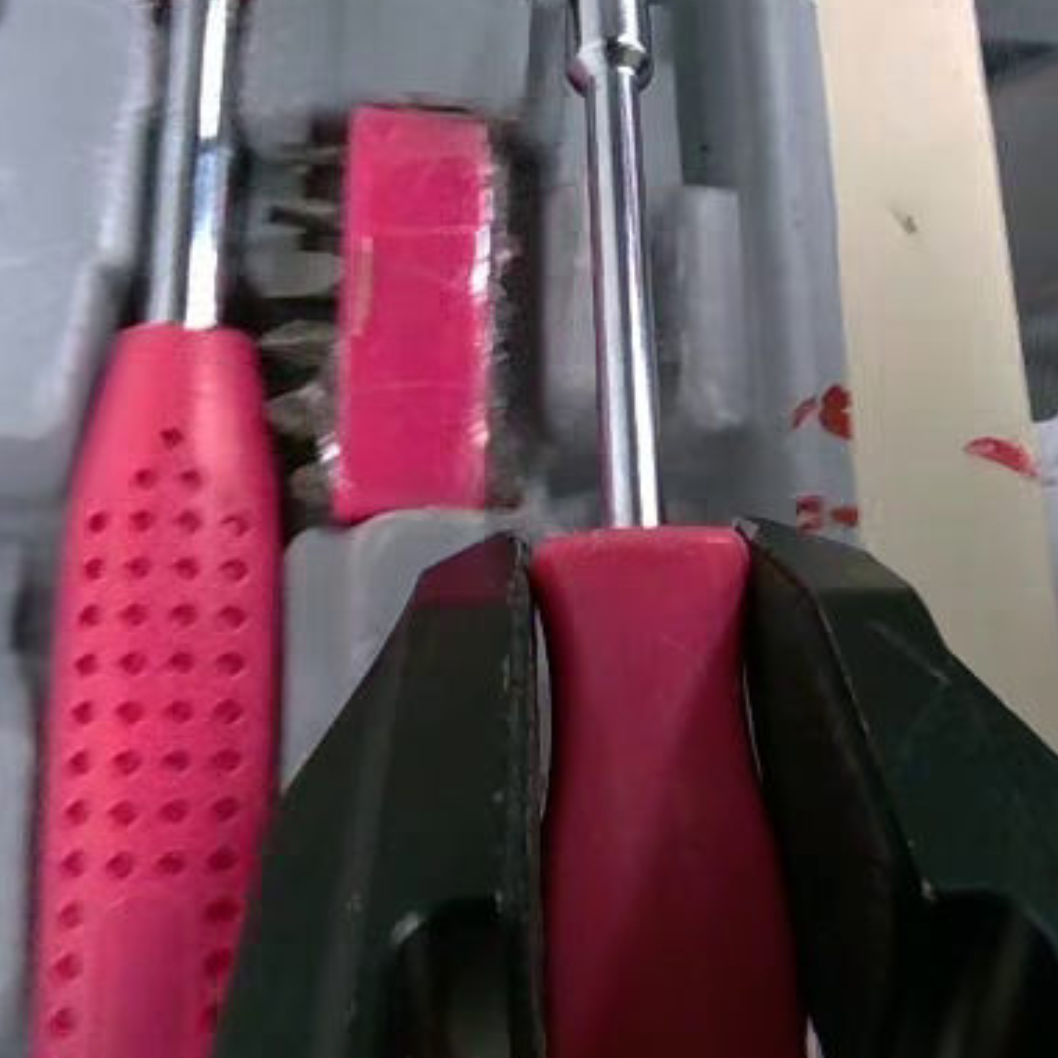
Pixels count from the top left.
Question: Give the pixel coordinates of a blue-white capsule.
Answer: Blue-white capsule not found.

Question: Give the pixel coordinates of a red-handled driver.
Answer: (611, 343)

